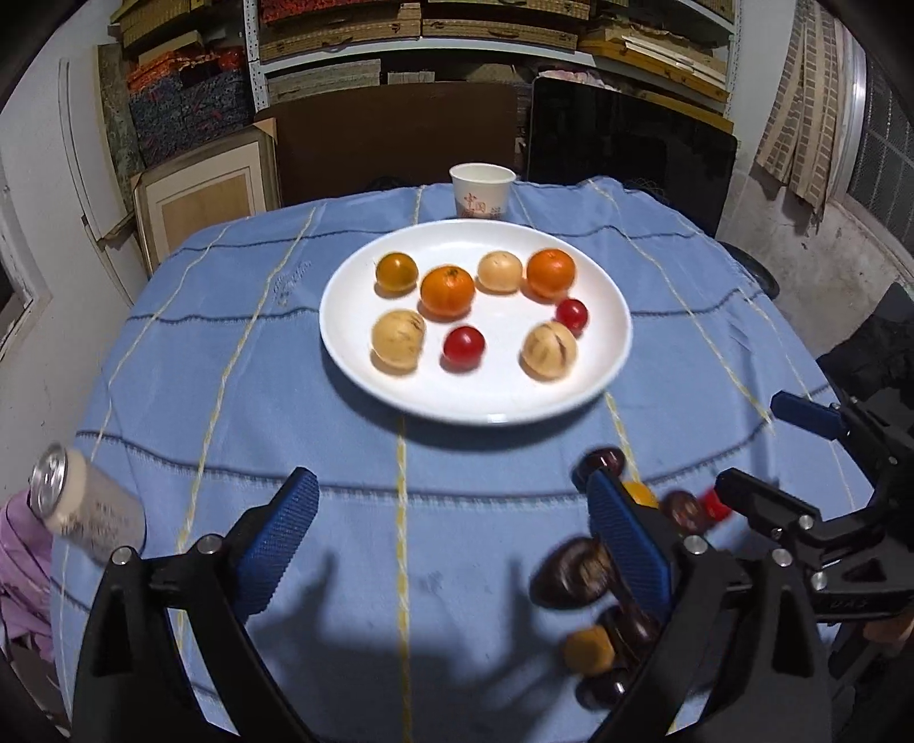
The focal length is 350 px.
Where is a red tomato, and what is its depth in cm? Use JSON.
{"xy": [464, 344], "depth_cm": 24.5}
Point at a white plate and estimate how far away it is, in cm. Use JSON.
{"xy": [496, 393], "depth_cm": 24.9}
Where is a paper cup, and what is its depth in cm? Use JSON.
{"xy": [480, 184], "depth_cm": 33.0}
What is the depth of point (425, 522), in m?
0.20
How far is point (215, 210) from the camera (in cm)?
93.8
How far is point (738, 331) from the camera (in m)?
0.29
